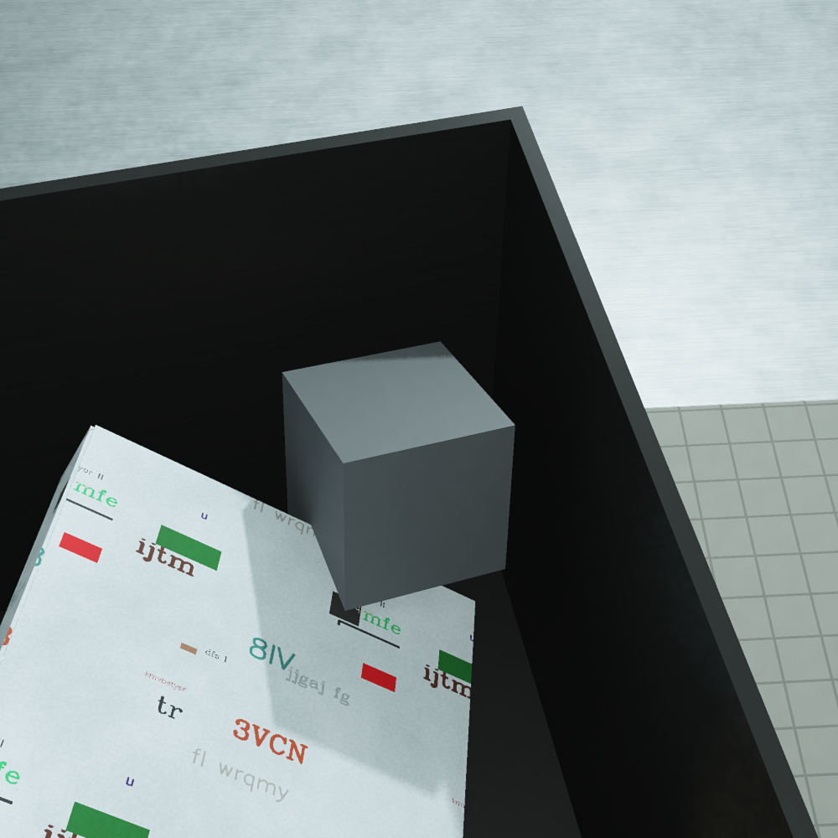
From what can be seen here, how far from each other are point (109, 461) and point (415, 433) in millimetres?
80

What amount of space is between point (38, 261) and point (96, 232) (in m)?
0.020

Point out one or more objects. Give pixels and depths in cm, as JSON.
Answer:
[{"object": "block", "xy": [398, 471], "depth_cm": 34.4}]

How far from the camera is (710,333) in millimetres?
1446

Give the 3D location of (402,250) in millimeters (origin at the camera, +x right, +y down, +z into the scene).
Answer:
(-5, -53, 427)

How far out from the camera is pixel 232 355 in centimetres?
44.9

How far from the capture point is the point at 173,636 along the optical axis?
325 millimetres

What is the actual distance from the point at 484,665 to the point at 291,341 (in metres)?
0.160

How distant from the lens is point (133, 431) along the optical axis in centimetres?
46.9

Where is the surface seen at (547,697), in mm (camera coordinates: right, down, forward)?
(48, 103, 503)

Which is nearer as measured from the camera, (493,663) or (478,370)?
(478,370)

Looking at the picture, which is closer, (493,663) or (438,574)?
(438,574)

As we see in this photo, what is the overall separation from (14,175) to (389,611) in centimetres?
135.2

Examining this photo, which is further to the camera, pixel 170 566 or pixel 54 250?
pixel 54 250

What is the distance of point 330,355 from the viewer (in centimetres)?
46.1

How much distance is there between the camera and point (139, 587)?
0.330m

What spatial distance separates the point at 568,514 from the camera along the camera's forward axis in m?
0.413

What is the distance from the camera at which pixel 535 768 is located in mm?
504
